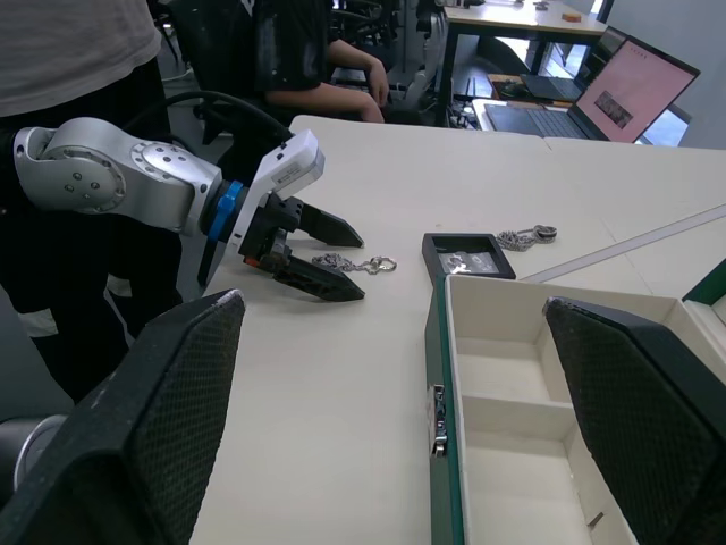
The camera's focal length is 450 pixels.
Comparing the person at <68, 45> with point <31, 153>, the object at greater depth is the person at <68, 45>.
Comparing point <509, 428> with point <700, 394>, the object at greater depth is point <509, 428>.
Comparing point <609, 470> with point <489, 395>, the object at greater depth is point <489, 395>.
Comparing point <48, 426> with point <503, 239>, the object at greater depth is point <503, 239>.
